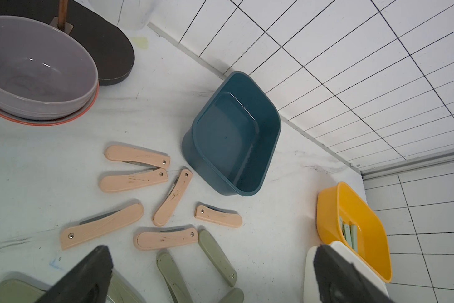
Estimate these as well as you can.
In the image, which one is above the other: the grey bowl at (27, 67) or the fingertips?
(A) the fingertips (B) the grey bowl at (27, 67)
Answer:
B
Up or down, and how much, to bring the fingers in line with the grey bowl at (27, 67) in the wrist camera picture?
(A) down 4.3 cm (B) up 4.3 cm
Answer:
B
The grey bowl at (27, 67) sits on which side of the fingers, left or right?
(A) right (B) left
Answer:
B
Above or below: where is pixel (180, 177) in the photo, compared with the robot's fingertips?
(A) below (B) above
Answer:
B
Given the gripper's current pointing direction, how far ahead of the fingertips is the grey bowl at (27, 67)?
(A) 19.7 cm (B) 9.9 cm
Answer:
A
